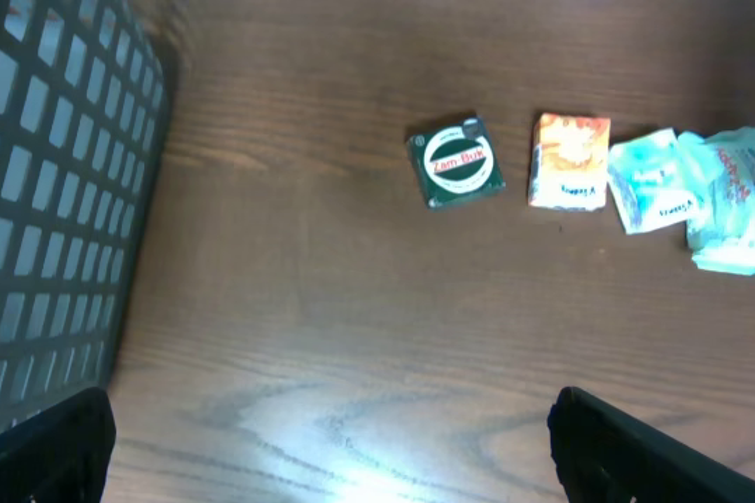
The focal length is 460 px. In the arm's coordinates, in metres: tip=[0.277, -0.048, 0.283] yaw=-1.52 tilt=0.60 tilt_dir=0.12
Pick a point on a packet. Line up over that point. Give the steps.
Packet: pixel (654, 189)
Spot straight below the gripper: (340, 344)
Error right in the image ≈ 0.244 m
Error up in the image ≈ 0.124 m
Image right, in the arm's axes = (cos(yaw), sin(yaw)) = (cos(-1.52), sin(-1.52)) = (0.051, -0.999)
Image up, in the arm's axes = (-sin(yaw), cos(yaw)) = (0.999, 0.051)
Move = error right · image right + error up · image up = 0.244 · (0.051, -0.999) + 0.124 · (0.999, 0.051) = (0.136, -0.237) m
New position = tip + move = (0.277, -0.048) + (0.136, -0.237) = (0.413, -0.285) m
Distance to move = √(0.136² + (-0.237)²) = 0.273 m
Lined up to begin with (within 0.02 m)? 0.273 ≥ 0.02, so no
